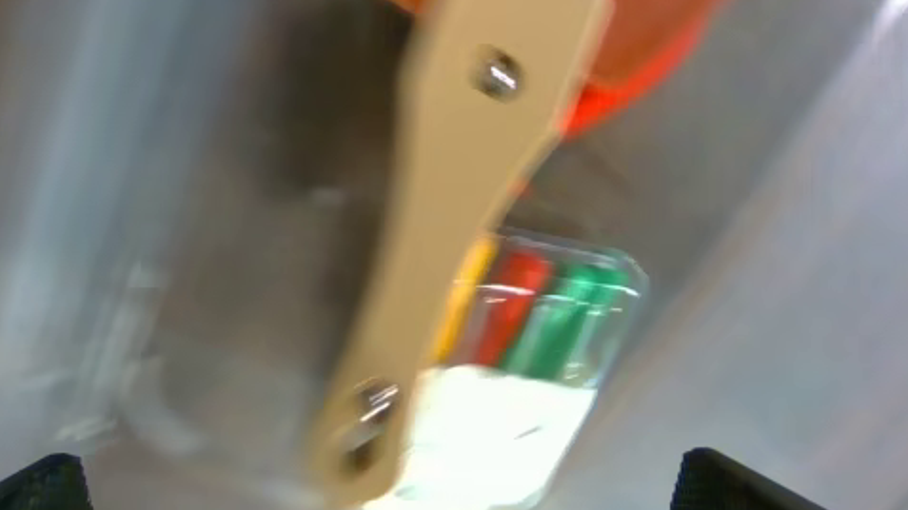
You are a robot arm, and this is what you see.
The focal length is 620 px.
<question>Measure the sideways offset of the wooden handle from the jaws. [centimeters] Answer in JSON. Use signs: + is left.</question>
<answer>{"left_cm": -2.6}</answer>
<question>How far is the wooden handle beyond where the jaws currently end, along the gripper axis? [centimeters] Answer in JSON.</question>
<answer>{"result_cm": 5.9}</answer>
